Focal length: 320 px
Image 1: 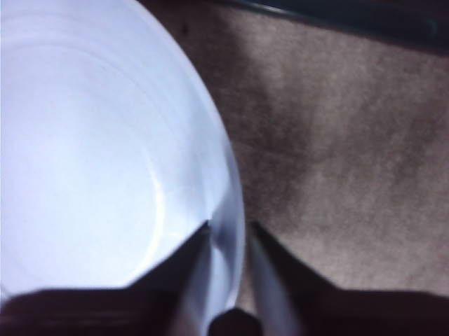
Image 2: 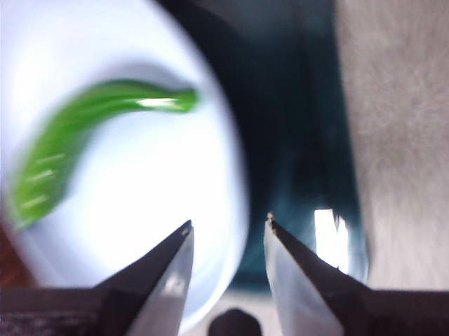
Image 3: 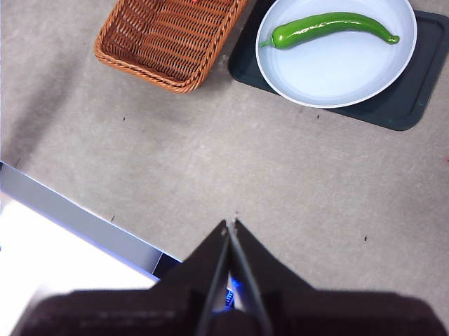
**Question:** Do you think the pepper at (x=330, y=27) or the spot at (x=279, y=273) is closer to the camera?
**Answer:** spot at (x=279, y=273)

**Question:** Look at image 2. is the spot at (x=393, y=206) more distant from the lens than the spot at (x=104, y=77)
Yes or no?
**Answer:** no

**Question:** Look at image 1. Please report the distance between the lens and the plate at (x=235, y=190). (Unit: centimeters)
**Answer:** 12.2

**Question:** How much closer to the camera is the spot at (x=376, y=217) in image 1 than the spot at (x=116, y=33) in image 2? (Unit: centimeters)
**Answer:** 3.9

